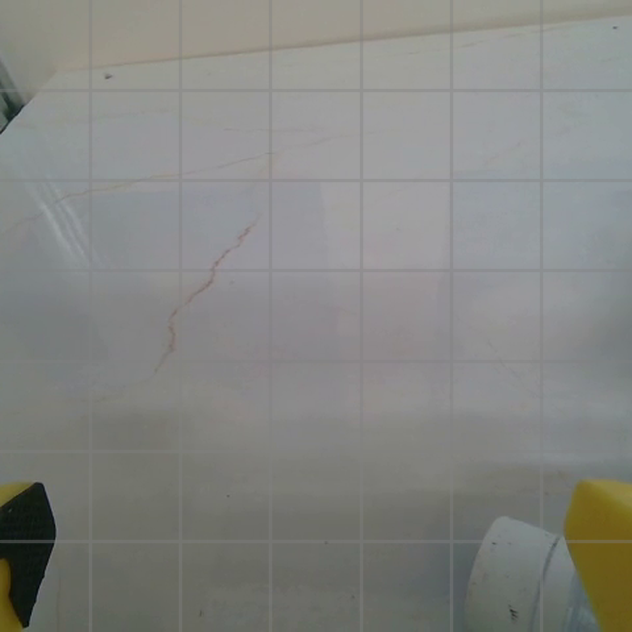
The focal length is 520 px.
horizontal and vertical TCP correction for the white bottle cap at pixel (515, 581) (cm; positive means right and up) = (5.5, -4.8)
